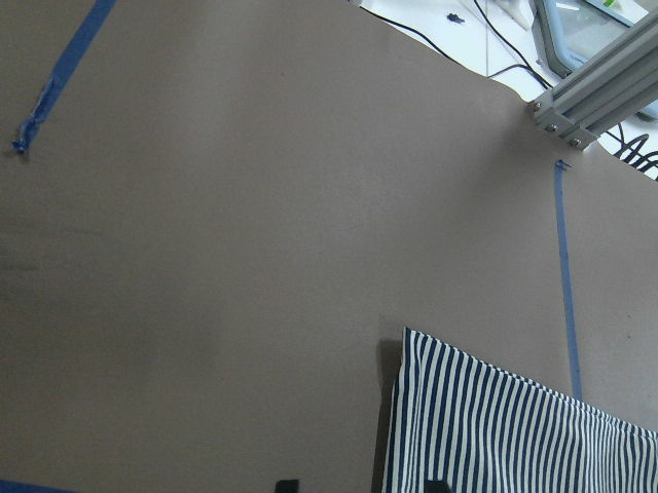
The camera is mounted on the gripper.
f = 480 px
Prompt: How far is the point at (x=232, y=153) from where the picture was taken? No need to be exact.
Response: 12 inches

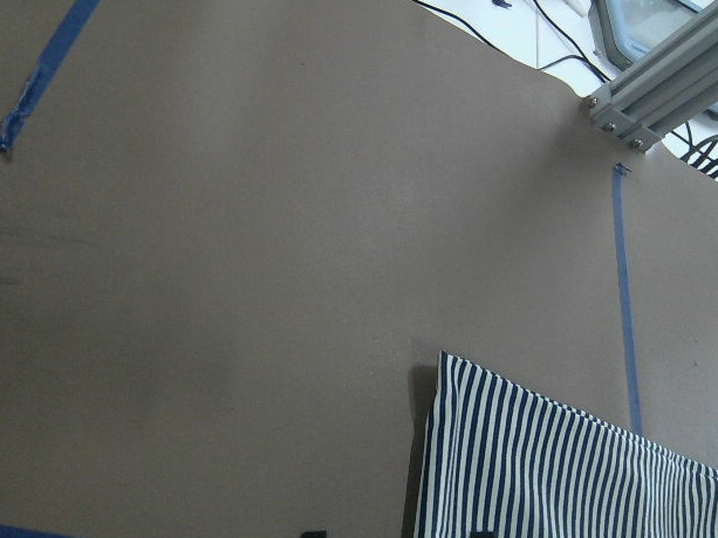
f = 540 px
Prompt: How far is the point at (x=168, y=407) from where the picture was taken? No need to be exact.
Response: 9 inches

